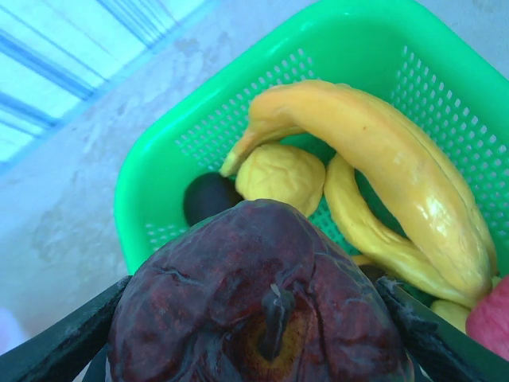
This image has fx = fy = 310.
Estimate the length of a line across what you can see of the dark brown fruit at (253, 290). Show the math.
Actual size ≈ 6.3 cm
Opposite edges: (125, 290), (375, 290)
Size in the image = 375 − 125 = 250 px
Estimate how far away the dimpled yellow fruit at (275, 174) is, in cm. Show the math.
Actual size ≈ 6.8 cm
Opposite edges: (242, 164), (322, 188)
Size in the image = √((322 − 242)² + (188 − 164)²) = 84 px
Distance from the camera = focal length × actual size / size in the image = 310 × 6.8 / 84 = 25.1 cm
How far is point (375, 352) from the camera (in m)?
0.066
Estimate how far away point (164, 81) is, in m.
0.408
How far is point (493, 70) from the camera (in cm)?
16.9
